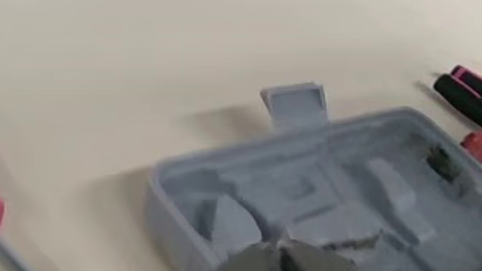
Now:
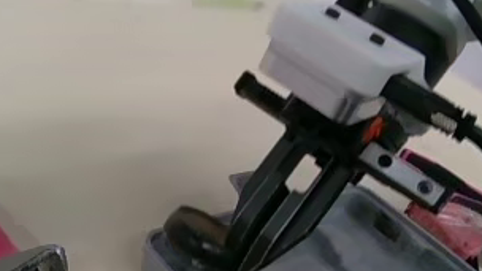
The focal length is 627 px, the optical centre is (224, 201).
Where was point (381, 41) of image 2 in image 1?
moved
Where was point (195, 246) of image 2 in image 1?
moved
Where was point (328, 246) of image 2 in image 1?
[380, 190]
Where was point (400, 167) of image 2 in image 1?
moved
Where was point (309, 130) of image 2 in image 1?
moved
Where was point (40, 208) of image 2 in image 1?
[11, 120]
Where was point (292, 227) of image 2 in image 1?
moved
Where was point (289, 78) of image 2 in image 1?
moved
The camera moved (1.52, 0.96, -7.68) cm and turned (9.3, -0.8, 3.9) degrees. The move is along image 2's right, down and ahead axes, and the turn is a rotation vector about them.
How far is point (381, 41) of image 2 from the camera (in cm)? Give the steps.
In image 1: it moved, so can't triangulate
Depth by eye ≈ 24.1 cm
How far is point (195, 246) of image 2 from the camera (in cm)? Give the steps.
In image 1: it moved, so can't triangulate
Depth by eye ≈ 28.3 cm
